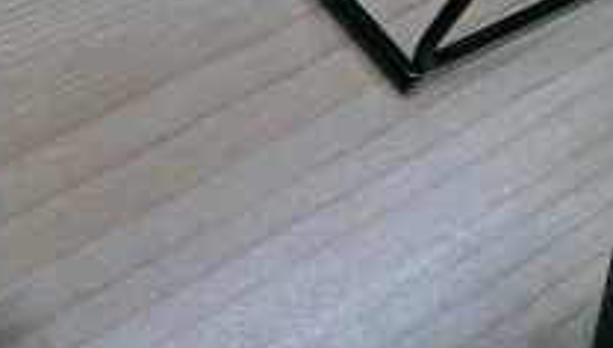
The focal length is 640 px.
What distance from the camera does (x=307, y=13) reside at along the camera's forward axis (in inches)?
5.40

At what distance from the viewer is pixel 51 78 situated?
0.122 metres

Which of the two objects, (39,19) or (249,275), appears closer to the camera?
(249,275)

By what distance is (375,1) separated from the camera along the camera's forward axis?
0.462 ft

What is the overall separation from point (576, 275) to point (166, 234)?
6.9 cm

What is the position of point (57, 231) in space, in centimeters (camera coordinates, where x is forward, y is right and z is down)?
(10.5, -4.3, 1.0)

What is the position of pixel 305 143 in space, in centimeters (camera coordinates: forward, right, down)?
(12.1, -0.1, -0.6)

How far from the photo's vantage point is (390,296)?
0.352 feet

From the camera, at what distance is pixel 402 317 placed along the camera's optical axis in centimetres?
10.6

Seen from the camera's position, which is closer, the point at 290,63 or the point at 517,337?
the point at 517,337

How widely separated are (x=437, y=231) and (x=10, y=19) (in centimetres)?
9.4

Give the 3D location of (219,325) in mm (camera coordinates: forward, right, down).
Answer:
(101, -14, 24)

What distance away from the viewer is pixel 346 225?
0.113 m

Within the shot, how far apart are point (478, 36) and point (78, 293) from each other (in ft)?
0.301

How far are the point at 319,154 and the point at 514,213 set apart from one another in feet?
0.116

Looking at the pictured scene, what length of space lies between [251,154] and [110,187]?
0.026 metres

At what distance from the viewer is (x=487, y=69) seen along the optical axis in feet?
0.442

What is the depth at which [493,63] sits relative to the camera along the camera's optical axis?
0.136 m

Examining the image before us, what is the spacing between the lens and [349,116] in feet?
0.410

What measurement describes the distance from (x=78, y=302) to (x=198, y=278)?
2.0 cm
